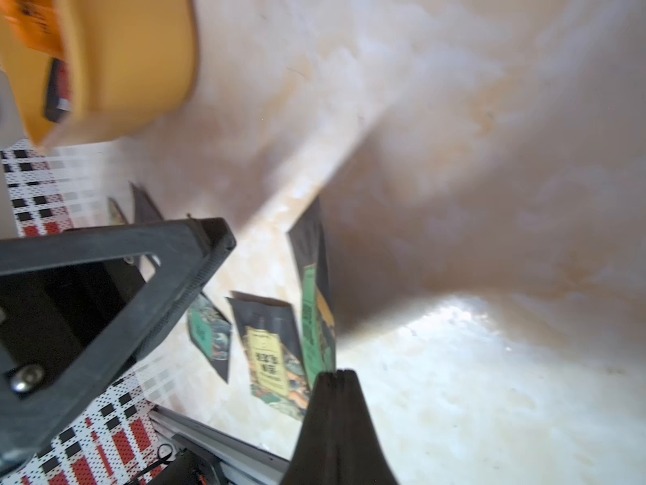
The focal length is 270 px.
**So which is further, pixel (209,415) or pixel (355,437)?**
pixel (209,415)

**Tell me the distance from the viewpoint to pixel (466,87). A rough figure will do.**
approx. 0.09 m

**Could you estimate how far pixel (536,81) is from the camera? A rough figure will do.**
approx. 0.08 m

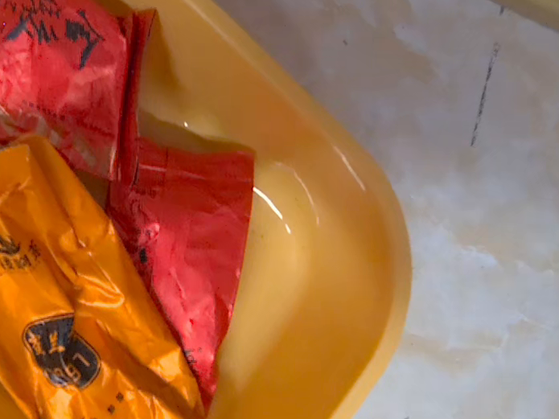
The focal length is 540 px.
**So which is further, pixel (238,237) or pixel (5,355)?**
pixel (238,237)

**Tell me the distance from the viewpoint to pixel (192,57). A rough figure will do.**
approx. 0.19 m

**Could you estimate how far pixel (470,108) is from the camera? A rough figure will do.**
approx. 0.27 m

